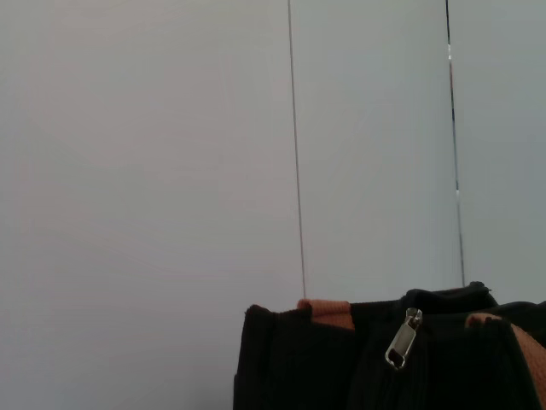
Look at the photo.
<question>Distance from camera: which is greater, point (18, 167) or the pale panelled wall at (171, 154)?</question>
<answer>the pale panelled wall at (171, 154)</answer>
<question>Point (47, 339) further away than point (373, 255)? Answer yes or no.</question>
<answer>no</answer>
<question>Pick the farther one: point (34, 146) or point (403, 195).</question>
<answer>point (403, 195)</answer>
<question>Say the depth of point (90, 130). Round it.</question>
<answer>36 centimetres</answer>
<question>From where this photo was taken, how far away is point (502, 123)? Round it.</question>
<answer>75 centimetres</answer>
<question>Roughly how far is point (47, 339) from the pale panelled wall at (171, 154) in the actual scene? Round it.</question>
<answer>16 centimetres</answer>
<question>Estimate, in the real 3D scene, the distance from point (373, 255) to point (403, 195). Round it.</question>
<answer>11 centimetres</answer>
